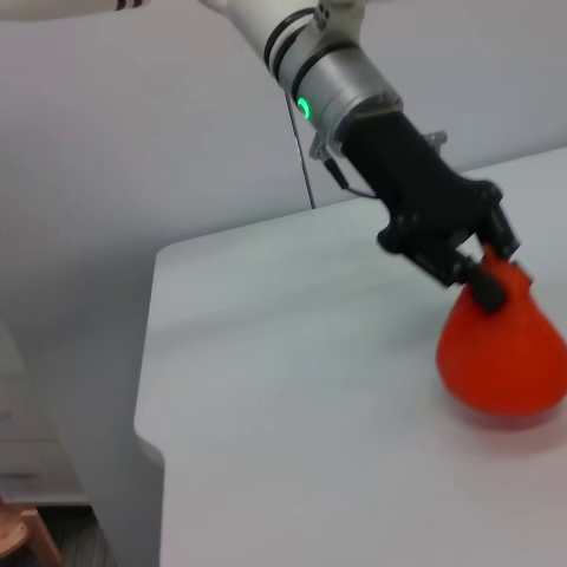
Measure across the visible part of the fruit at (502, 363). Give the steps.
Physical size ≈ 7.2 cm
Endpoints: (476, 410), (536, 304)
Size in pixels = √((536 − 476)² + (410 − 304)²) = 122 px
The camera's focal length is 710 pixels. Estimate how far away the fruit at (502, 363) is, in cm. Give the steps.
Depth = focal length × physical size / size in pixels = 710 × 7.2 / 122 = 41.9 cm
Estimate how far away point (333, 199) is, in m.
0.893
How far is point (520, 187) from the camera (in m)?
0.825
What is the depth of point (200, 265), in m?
0.773
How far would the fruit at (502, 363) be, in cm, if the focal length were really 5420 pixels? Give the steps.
Depth = focal length × physical size / size in pixels = 5420 × 7.2 / 122 = 319.9 cm
